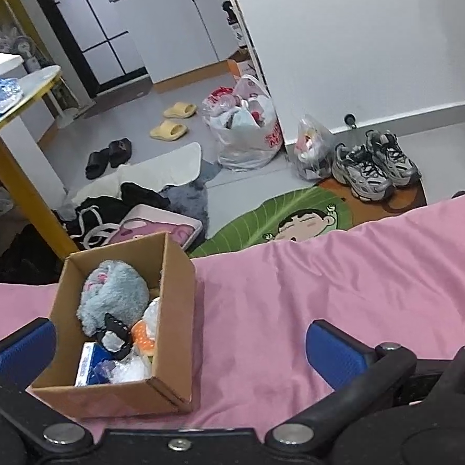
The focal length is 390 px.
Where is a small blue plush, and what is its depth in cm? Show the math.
Location: (115, 287)
Edge pixels: (80, 302), (147, 287)
Size in the image = sqrt((147 - 80)**2 + (302 - 287)**2) = 69 px
Real size ~ 9.0 cm
Depth = focal length * real size / size in the image = 390 * 9.0 / 69 = 50.9 cm
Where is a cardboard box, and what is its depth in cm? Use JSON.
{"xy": [111, 398], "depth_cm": 35.9}
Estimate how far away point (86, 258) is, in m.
0.511
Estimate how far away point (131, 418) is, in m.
0.408
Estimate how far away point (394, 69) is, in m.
1.139
